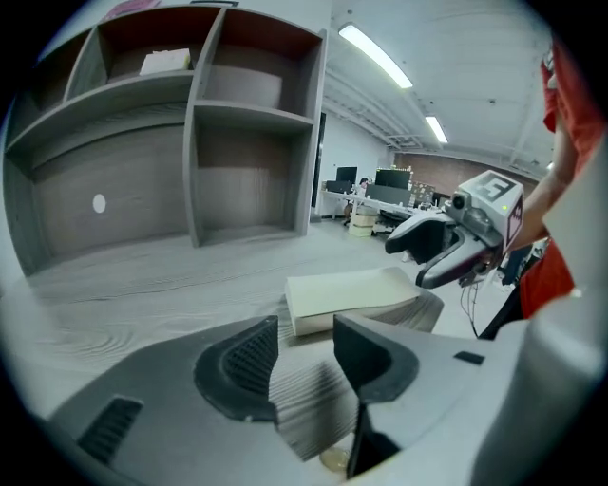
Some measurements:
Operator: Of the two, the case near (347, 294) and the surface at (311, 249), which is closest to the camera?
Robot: the case near (347, 294)
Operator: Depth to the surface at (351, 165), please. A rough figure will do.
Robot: ~328 cm
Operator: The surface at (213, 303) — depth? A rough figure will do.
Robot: ~14 cm
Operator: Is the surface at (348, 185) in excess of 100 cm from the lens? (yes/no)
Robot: yes
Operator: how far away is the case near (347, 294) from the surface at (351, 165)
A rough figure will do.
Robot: ~390 cm
